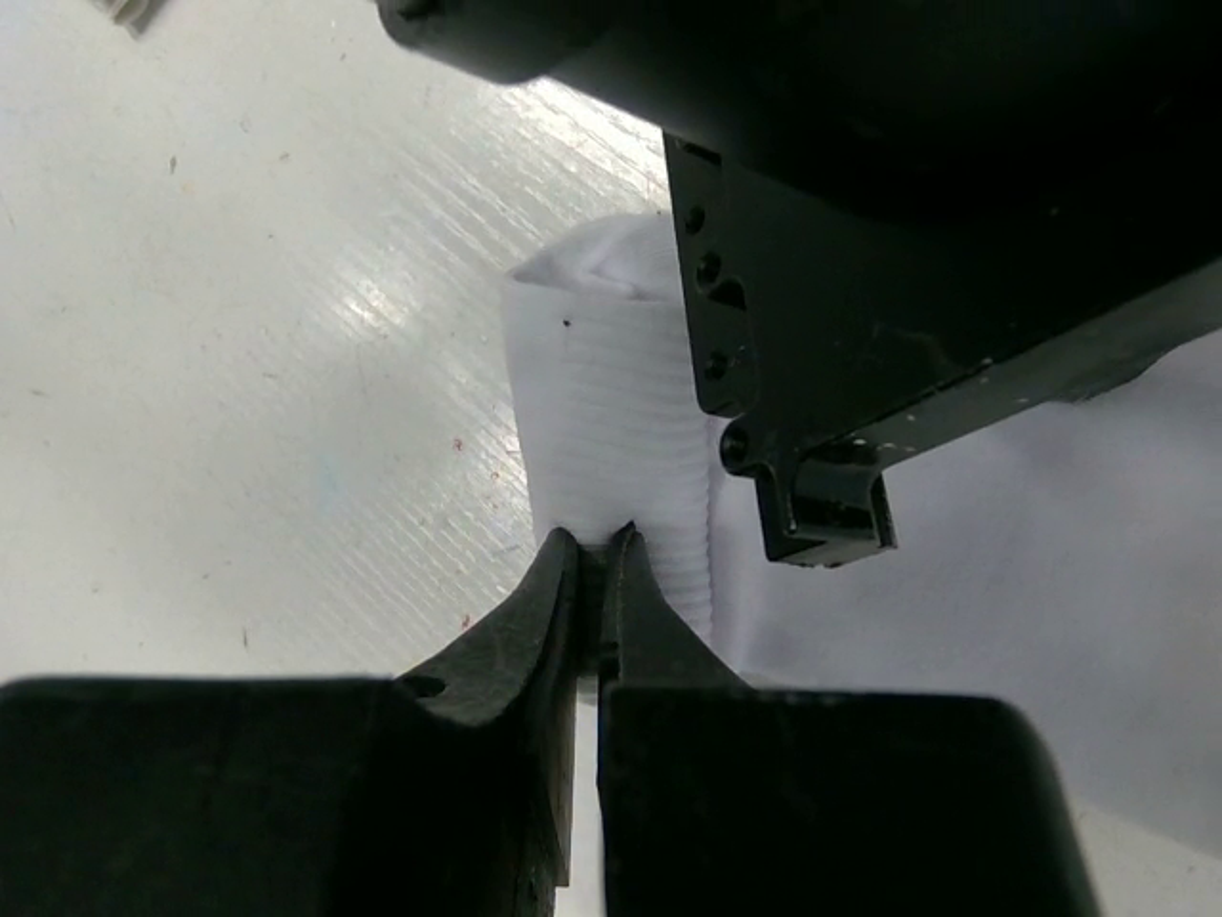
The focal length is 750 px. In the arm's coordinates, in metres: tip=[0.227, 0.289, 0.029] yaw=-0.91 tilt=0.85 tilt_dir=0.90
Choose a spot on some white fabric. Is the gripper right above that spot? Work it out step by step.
White fabric: at (1051, 583)
Spot straight below the gripper: (628, 531)
Offset right in the picture ≈ 0.087 m
Offset up in the picture ≈ -0.007 m
Picture right, in the arm's axes = (cos(yaw), sin(yaw)) = (cos(-0.91), sin(-0.91)) = (0.614, -0.790)
Picture up, in the arm's axes = (-sin(yaw), cos(yaw)) = (0.790, 0.614)
Move = offset right × picture right + offset up × picture up = 0.087 × (0.614, -0.790) + (-0.007) × (0.790, 0.614) = (0.048, -0.073) m
Target = tip + move = (0.227, 0.289) + (0.048, -0.073) = (0.275, 0.216) m
Distance to move = √(0.048² + (-0.073)²) = 0.087 m
Lined up (within 0.02 m)? 0.087 ≥ 0.02, so no
